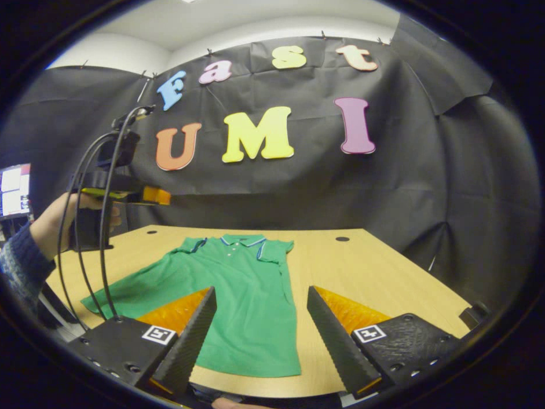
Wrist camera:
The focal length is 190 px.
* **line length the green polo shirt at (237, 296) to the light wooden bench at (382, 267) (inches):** 14.3
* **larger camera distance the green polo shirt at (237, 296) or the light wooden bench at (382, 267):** light wooden bench
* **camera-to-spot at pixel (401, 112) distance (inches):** 23.8
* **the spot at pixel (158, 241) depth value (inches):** 23.7
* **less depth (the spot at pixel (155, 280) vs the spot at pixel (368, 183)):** spot at pixel (155, 280)
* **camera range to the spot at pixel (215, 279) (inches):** 14.8
